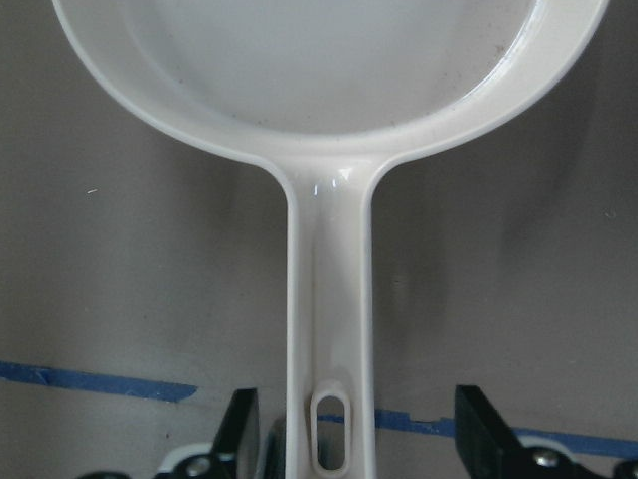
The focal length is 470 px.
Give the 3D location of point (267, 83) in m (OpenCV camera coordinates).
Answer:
(-0.025, -0.075, 0.225)

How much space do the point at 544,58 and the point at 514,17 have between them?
0.133ft

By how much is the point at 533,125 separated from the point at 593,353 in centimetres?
12.0

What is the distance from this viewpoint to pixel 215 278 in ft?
0.79

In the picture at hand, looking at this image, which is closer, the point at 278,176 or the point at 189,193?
the point at 278,176

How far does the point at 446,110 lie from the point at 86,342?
218mm

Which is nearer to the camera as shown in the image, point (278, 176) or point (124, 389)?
point (278, 176)

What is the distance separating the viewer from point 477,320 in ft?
0.78

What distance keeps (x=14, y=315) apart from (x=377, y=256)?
0.19 metres

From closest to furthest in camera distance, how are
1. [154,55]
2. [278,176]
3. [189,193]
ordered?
[278,176] < [154,55] < [189,193]

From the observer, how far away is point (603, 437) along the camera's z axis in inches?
9.56

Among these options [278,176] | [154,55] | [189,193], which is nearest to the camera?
[278,176]

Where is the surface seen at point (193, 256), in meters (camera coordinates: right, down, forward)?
(-0.064, 0.009, 0.240)

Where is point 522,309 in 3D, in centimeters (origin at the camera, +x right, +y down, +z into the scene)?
(10.3, 3.5, 23.7)

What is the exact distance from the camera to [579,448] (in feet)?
0.80

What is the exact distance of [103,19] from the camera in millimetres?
200

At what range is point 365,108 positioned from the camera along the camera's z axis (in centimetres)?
22.4

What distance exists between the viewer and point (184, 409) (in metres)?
0.25

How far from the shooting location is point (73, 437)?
25.4 centimetres

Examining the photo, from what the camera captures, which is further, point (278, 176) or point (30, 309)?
point (30, 309)

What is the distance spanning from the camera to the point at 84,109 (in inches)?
9.21

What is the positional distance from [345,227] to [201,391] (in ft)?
0.45

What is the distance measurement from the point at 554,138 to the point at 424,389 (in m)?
0.14
